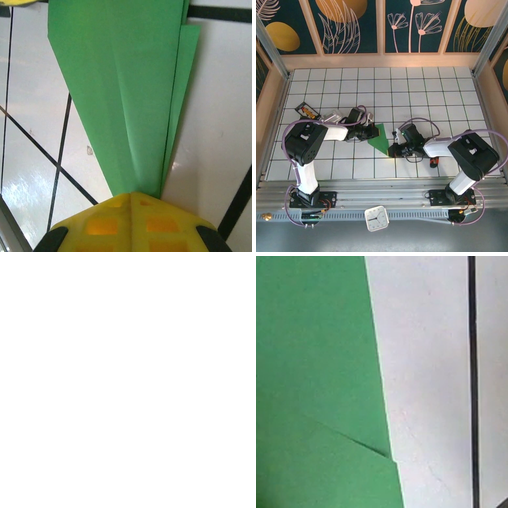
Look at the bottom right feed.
Checking: how far is pixel (295,423) from my camera right now (inches)? Number only.
=> 3.4
Estimate the real-world distance between pixel (388,359) and pixel (397,422). Report lengths in inches. Number only.
=> 0.6
How far away does pixel (357,427) sit from the point where this was shot (inches)? Number only.
=> 4.0
Tell me the distance from the viewpoint to pixel (388,359). Report lengths in inches. Number only.
=> 4.5
From pixel (357,427), how far is pixel (430,442) (inches)? Number only.
=> 1.3
In three-dimensional space, how far apart are pixel (295,423) and pixel (397,490) (inches)? Number only.
=> 1.5
